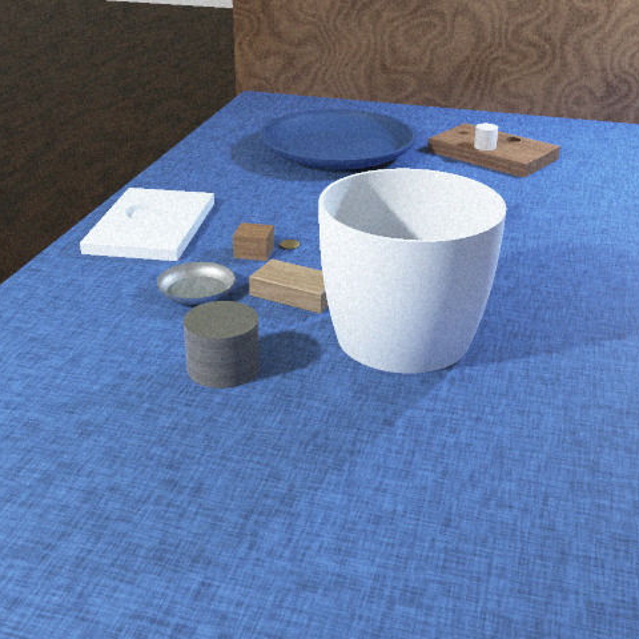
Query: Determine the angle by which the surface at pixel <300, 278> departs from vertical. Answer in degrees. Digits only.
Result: 90
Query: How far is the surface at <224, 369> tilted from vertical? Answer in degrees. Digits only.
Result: 0
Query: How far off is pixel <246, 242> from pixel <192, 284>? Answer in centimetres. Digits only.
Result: 6.7
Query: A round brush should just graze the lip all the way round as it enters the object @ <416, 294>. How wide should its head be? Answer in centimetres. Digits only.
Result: 12.2
